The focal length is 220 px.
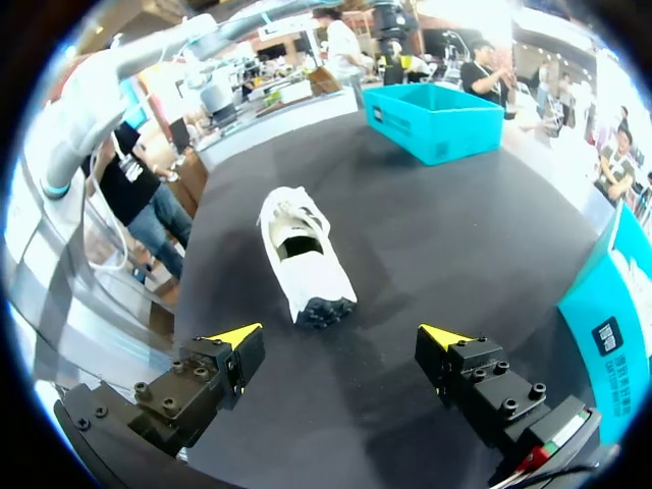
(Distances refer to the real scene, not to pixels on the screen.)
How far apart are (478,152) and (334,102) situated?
42.57 inches

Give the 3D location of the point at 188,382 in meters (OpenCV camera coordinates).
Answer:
(-0.053, 0.046, 0.050)

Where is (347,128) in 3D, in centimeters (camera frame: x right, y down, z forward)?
(2.7, -44.6, 69.5)

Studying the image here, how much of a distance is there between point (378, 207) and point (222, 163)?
0.755m

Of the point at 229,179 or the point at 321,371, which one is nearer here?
the point at 321,371

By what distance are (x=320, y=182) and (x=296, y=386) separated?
1.403ft

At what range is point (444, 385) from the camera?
7.0cm

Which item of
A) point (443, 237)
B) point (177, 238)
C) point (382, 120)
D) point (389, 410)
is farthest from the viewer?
point (177, 238)

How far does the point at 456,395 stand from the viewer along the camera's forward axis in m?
0.058

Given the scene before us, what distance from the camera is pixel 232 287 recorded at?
0.348 m

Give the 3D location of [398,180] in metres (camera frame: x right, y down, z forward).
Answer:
(0.129, -0.154, 0.443)

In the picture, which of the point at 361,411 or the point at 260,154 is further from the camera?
the point at 260,154

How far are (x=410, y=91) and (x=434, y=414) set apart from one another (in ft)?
3.015

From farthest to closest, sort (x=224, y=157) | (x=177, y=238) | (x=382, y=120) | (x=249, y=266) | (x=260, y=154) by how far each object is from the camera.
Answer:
(x=224, y=157) > (x=177, y=238) > (x=260, y=154) > (x=382, y=120) > (x=249, y=266)

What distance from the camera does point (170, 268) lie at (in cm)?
96.4

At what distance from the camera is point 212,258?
16.11 inches

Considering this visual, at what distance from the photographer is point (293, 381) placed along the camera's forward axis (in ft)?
0.774

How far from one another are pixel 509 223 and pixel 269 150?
792 mm

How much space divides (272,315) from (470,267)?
311mm

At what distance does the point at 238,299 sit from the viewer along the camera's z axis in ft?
1.089

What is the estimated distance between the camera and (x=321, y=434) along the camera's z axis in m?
0.186

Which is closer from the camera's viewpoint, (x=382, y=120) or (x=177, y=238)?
(x=382, y=120)

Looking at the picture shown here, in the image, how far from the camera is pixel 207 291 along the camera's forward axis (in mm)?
353
